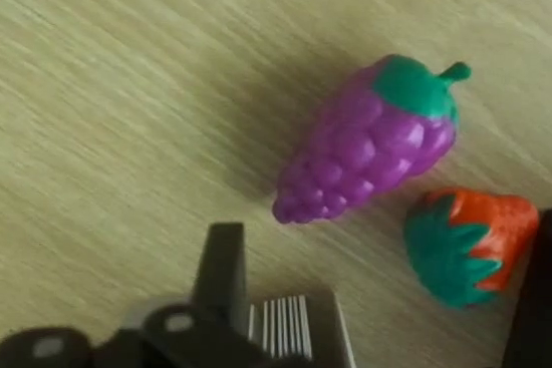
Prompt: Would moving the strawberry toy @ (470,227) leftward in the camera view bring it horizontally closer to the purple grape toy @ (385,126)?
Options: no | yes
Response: yes

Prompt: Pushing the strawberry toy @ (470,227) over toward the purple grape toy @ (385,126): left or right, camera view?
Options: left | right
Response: left

